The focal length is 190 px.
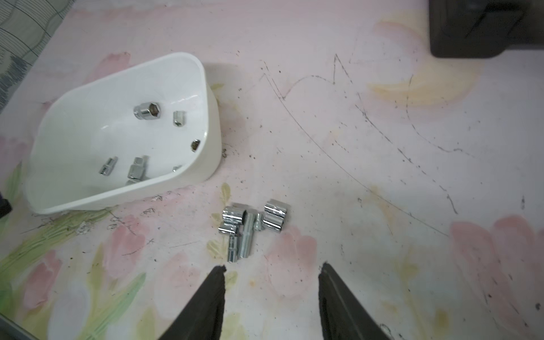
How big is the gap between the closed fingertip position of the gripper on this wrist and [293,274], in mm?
126

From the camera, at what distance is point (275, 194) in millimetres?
234

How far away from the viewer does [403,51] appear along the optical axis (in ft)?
0.85

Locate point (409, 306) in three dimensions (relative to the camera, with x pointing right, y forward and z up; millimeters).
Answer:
(131, 177, -122)

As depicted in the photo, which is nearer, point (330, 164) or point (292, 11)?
point (330, 164)

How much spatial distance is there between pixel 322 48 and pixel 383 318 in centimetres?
32.0

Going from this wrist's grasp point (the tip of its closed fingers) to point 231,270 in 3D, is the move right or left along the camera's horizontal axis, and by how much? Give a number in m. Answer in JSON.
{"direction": "left", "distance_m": 0.044}

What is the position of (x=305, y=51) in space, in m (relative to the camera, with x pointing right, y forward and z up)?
(0.055, 0.293, 0.166)

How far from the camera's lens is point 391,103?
241mm

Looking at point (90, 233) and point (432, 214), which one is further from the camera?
point (90, 233)

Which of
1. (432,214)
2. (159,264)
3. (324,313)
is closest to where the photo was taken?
(324,313)

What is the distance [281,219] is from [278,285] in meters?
0.06

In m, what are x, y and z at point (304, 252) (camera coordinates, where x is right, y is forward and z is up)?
(0.038, 0.209, -0.088)

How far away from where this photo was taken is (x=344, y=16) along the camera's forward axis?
11.78 inches

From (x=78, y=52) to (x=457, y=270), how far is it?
71.4cm

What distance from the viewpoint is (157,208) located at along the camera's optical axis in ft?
0.85

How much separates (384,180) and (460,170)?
7.7 centimetres

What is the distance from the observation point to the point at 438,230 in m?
0.19

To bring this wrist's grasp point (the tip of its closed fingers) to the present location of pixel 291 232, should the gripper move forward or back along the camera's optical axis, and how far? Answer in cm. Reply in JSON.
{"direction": "forward", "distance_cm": 12.2}

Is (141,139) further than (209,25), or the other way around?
(209,25)

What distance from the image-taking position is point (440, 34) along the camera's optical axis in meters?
0.23

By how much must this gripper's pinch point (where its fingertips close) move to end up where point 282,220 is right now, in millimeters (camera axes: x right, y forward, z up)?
(15, 124, -7)

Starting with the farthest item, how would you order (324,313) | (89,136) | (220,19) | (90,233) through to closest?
(220,19) → (89,136) → (90,233) → (324,313)

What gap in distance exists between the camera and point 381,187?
0.701 feet

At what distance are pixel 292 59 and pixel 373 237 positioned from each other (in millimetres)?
252

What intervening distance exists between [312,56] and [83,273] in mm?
426

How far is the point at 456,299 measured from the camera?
0.17m
